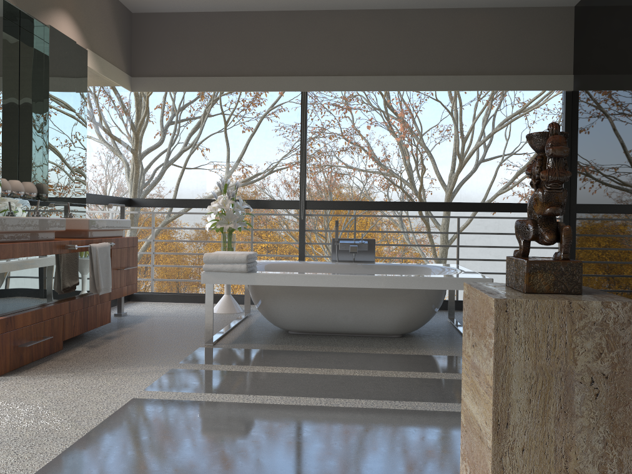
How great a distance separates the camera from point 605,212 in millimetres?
4635

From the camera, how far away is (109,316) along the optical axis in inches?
168

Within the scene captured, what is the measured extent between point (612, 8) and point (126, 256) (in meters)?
4.50

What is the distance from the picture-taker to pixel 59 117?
4310 millimetres

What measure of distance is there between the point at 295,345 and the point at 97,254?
4.97 feet

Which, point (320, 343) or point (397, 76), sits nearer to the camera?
point (320, 343)

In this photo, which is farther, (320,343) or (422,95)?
(422,95)

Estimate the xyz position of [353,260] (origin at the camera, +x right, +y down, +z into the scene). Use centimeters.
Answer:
(34, 22, 504)

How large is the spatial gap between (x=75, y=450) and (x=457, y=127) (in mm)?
17953

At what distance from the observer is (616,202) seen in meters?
4.44

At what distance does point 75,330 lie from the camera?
3.76 metres

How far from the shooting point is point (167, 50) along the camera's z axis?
5690 mm

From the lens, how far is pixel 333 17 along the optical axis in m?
5.55

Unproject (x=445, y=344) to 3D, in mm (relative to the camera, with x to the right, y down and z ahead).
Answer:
(922, 764, 3951)

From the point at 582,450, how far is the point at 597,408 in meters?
0.09

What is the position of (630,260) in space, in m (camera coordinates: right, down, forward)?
(2.38, 0.17, 4.20)

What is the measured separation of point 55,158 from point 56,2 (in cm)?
122

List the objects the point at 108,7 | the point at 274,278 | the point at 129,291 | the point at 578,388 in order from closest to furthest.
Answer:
the point at 578,388
the point at 274,278
the point at 129,291
the point at 108,7

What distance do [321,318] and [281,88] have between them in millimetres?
2630

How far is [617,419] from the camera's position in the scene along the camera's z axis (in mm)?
1094

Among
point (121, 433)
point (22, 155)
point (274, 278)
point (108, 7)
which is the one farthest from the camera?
point (108, 7)

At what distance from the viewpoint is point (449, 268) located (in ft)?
14.9

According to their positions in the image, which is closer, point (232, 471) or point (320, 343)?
point (232, 471)
